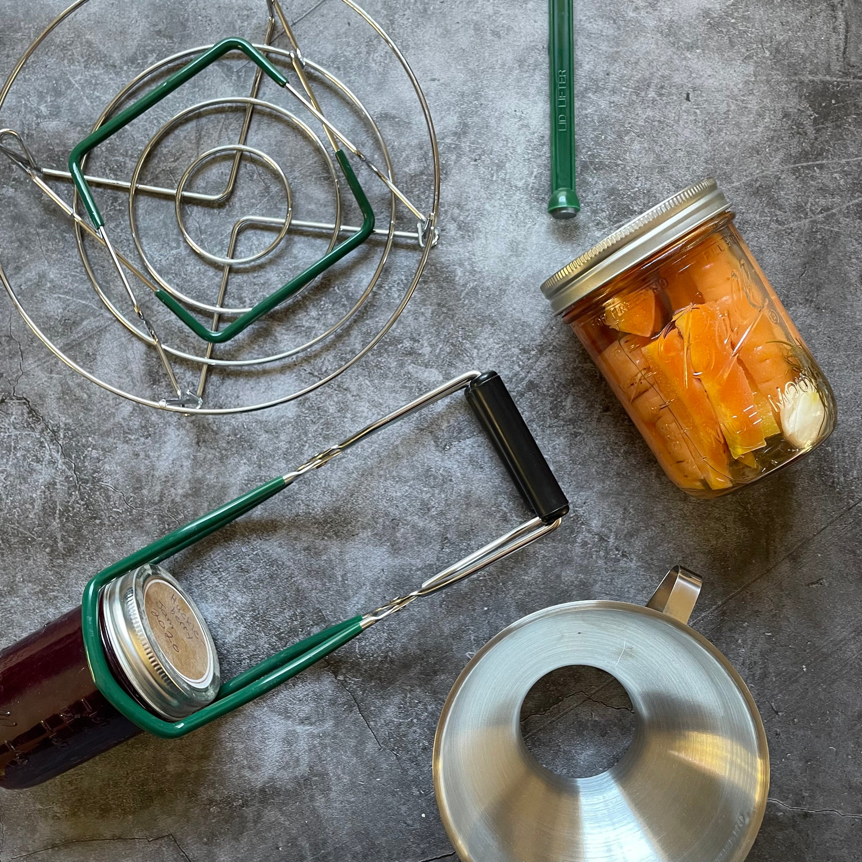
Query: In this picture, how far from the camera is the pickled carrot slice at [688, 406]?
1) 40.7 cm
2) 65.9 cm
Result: 1
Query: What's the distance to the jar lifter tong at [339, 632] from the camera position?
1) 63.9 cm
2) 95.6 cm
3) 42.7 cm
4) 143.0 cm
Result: 3
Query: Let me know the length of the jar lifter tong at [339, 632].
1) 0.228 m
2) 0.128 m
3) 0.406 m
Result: 1
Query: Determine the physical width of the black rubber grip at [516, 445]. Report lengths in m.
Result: 0.017 m
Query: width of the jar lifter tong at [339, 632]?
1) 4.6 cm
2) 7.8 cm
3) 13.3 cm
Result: 2
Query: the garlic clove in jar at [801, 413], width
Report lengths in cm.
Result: 1.9 cm
